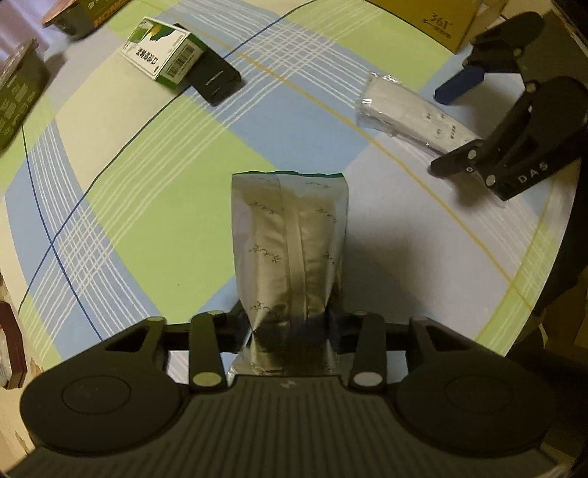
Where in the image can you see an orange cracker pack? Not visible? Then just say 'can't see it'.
can't see it
